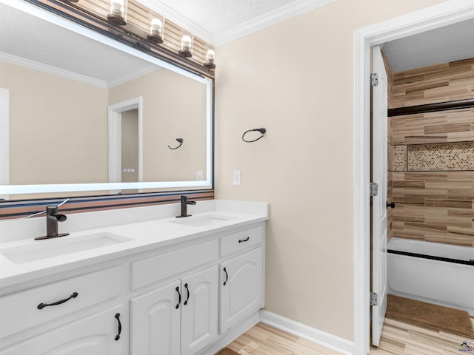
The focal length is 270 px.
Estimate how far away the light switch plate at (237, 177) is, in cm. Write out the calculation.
Opposite edges: (236, 170), (236, 185)
Actual size ≈ 12.7 cm
Size in the image = 185 − 170 = 15 px
Depth = focal length × actual size ÷ size in the image = 270 × 12.7 ÷ 15 = 228.6 cm
